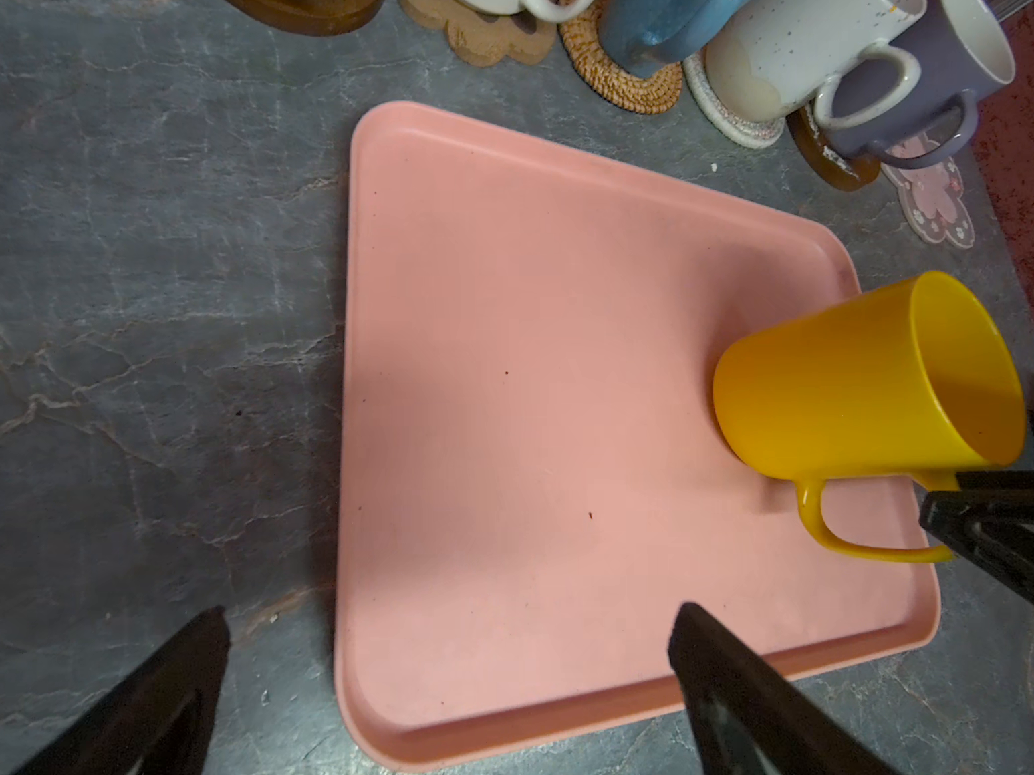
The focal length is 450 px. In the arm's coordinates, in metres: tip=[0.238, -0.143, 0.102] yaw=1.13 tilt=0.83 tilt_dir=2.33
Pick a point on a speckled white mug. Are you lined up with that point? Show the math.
Speckled white mug: pixel (817, 25)
Where the gripper would land if lowered vertically: (360, 582)
Offset right in the image ~ 0.254 m
Offset up in the image ~ 0.293 m
Image right, in the arm's axes = (cos(yaw), sin(yaw)) = (cos(1.13), sin(1.13)) = (0.427, 0.904)
Image up, in the arm's axes = (-sin(yaw), cos(yaw)) = (-0.904, 0.427)
Move = offset right * image right + offset up * image up = 0.254 * (0.427, 0.904) + 0.293 * (-0.904, 0.427) = (-0.156, 0.355) m
New position = tip + move = (0.238, -0.143) + (-0.156, 0.355) = (0.082, 0.212) m
Distance to move = sqrt((-0.156)**2 + 0.355**2) = 0.388 m
Lined up (within 0.02 m)? 0.388 >= 0.02, so no
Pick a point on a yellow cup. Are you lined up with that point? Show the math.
Yellow cup: pixel (875, 387)
Where the gripper would land if lowered vertically: (360, 582)
Offset right in the image ~ 0.198 m
Offset up in the image ~ 0.070 m
Image right, in the arm's axes = (cos(yaw), sin(yaw)) = (cos(1.13), sin(1.13)) = (0.427, 0.904)
Image up, in the arm's axes = (-sin(yaw), cos(yaw)) = (-0.904, 0.427)
Move = offset right * image right + offset up * image up = 0.198 * (0.427, 0.904) + 0.070 * (-0.904, 0.427) = (0.021, 0.209) m
New position = tip + move = (0.238, -0.143) + (0.021, 0.209) = (0.259, 0.066) m
Distance to move = sqrt(0.021**2 + 0.209**2) = 0.210 m
Lined up (within 0.02 m)? 0.210 >= 0.02, so no
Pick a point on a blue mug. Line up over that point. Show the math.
Blue mug: pixel (666, 14)
Where the gripper would land if lowered vertically: (360, 582)
Offset right in the image ~ 0.156 m
Offset up in the image ~ 0.287 m
Image right, in the arm's axes = (cos(yaw), sin(yaw)) = (cos(1.13), sin(1.13)) = (0.427, 0.904)
Image up, in the arm's axes = (-sin(yaw), cos(yaw)) = (-0.904, 0.427)
Move = offset right * image right + offset up * image up = 0.156 * (0.427, 0.904) + 0.287 * (-0.904, 0.427) = (-0.193, 0.264) m
New position = tip + move = (0.238, -0.143) + (-0.193, 0.264) = (0.045, 0.121) m
Distance to move = sqrt((-0.193)**2 + 0.264**2) = 0.327 m
Lined up to begin with (within 0.02 m)? 0.327 >= 0.02, so no
